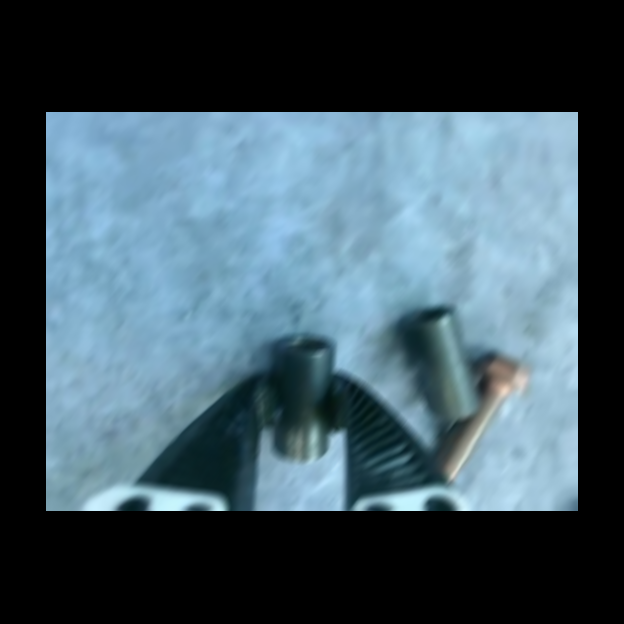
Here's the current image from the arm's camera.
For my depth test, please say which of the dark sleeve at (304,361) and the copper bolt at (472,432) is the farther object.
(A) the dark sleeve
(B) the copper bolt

B

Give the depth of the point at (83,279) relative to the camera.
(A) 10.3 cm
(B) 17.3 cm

A

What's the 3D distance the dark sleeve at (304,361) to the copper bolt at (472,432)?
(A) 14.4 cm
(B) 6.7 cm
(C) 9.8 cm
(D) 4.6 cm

B

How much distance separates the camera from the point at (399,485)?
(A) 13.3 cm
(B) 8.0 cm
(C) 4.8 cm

B

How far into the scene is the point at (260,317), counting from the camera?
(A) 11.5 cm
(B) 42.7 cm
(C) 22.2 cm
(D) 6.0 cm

A

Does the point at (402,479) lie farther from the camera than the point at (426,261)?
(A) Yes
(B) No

B

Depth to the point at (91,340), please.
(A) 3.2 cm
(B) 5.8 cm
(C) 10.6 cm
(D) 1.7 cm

C

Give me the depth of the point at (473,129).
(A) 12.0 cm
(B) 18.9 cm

A

